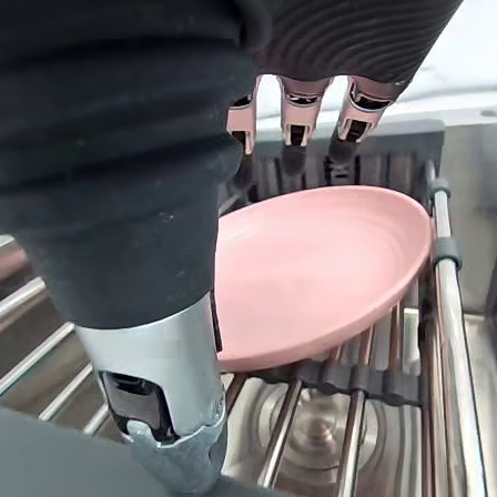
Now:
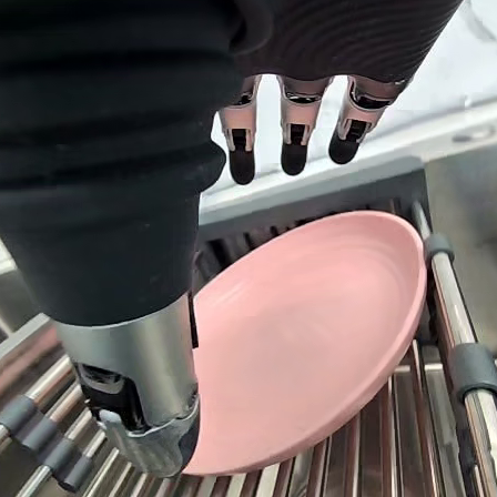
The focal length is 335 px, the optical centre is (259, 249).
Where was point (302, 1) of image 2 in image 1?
on the gripper
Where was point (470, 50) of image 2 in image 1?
out of view
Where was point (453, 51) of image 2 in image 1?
out of view
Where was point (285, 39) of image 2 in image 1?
on the gripper
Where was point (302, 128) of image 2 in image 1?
on the gripper
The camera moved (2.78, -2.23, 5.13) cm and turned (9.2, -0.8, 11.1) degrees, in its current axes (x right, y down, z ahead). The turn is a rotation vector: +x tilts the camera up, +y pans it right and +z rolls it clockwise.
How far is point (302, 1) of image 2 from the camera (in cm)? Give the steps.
In image 1: it moves with the camera, so can't triangulate
Estimated depth ≈ 6.2 cm
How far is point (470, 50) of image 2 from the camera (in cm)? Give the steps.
In image 1: out of view, so can't triangulate
Estimated depth ≈ 31.9 cm
